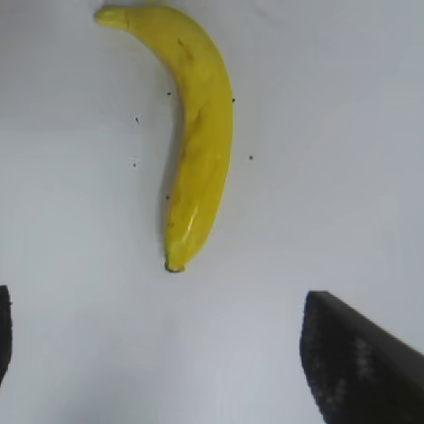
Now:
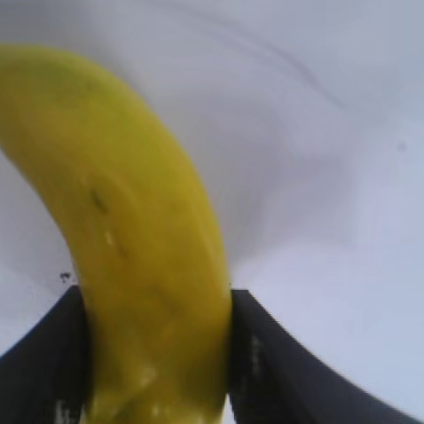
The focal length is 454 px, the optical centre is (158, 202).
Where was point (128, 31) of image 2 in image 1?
out of view
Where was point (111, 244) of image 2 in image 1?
[190, 61]
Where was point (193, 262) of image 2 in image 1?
[219, 70]
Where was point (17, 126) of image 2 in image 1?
[157, 23]
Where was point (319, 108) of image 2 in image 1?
[271, 27]
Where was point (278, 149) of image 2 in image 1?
[254, 43]
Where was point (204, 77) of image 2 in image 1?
[224, 14]
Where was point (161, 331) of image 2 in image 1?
[208, 91]
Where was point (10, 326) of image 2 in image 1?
[143, 114]
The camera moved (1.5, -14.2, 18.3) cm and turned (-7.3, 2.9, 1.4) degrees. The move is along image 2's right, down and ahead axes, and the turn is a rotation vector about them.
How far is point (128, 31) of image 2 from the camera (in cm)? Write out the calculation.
Same point in image 1: out of view, so can't triangulate
Estimated depth ~ 12.4 cm
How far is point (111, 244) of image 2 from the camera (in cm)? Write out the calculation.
Same point in image 1: (190, 61)
Lens distortion: small
Without the rotation = (190, 61) rotated by (7.3, -2.9, -1.4) degrees = (164, -6)
Shift in y = -6 - 244 = -250 px
Pixels from centre = -6 - 202 = -208 px
Depth = (focal length * move down - pixels from centre * move ahead) / shift = (454 * (-14.2) - (-208) * 18.3) / (-250) = (-6446.8 - (-3806.4)) / (-250) = -2640.4 / (-250) = 10.6 cm
